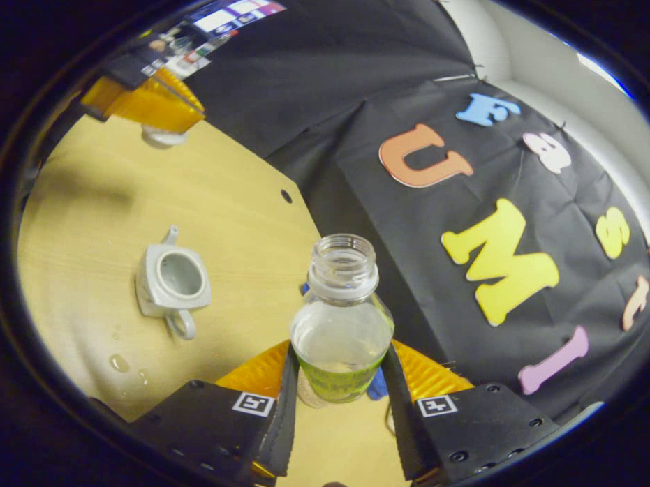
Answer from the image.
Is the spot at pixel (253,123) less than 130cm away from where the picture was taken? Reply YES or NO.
YES.
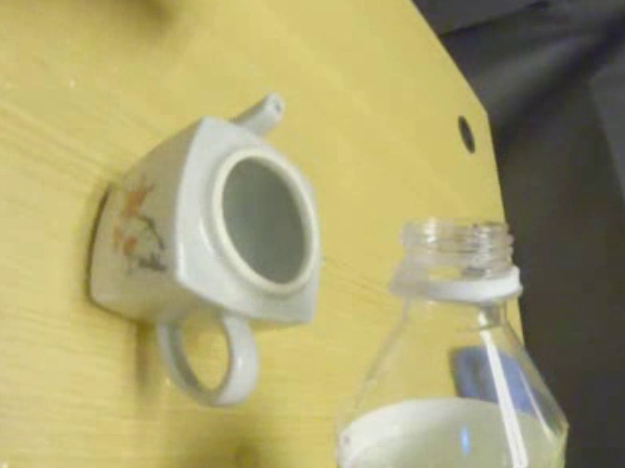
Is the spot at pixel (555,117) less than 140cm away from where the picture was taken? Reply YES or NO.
YES.
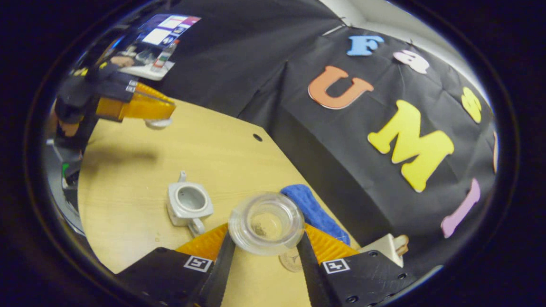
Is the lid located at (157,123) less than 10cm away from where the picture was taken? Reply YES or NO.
NO.
